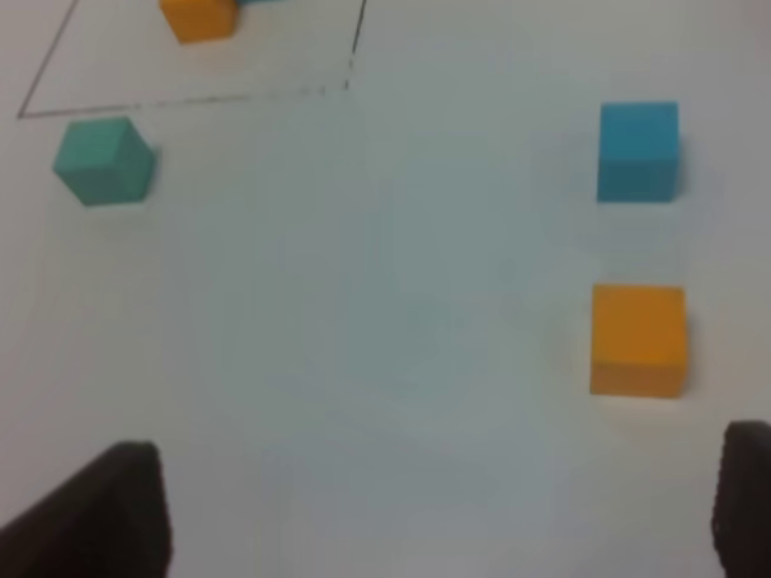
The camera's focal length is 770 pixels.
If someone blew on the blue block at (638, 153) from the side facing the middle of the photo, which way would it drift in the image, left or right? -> Right
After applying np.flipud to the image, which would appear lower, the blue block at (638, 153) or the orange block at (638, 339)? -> The blue block
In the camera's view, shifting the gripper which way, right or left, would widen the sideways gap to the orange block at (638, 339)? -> Left
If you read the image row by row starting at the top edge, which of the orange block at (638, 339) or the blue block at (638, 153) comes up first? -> The blue block
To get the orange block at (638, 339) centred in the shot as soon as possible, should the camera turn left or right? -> Right
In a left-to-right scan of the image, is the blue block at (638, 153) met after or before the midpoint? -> After
